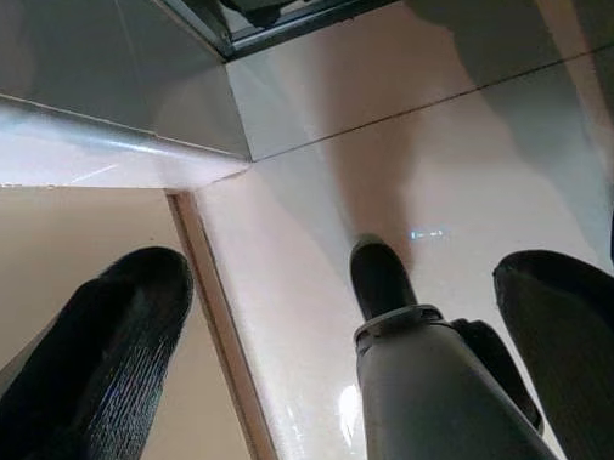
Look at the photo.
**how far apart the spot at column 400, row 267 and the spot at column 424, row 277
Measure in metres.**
approx 0.035 metres

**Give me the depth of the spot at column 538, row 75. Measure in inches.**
22.8 inches or so.

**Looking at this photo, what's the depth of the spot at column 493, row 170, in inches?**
Approximately 23.7 inches.

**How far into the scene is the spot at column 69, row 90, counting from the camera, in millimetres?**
About 245 millimetres from the camera.

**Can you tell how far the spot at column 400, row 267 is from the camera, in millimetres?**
Somewhere near 625 millimetres.

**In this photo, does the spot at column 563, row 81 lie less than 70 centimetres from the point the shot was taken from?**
Yes.

